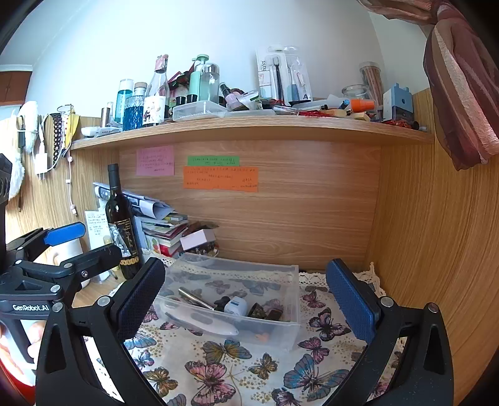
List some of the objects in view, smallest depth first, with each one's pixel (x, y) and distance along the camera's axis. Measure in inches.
clear plastic bin: [202, 109], 8.9 in
clear plastic bin: [266, 112], 9.2 in
clear glass bottle: [157, 93], 11.6 in
clear glass bottle: [133, 119], 12.1 in
clear glass bottle: [209, 82], 13.2 in
blue liquid bottle: [126, 87], 14.3 in
dark wine bottle: [118, 210], 14.5 in
clear plastic bin: [271, 286], 16.4 in
book: [155, 244], 17.7 in
orange sticky note: [243, 178], 18.9 in
green sticky note: [203, 160], 19.2 in
book: [173, 216], 20.0 in
pink sticky note: [158, 161], 20.2 in

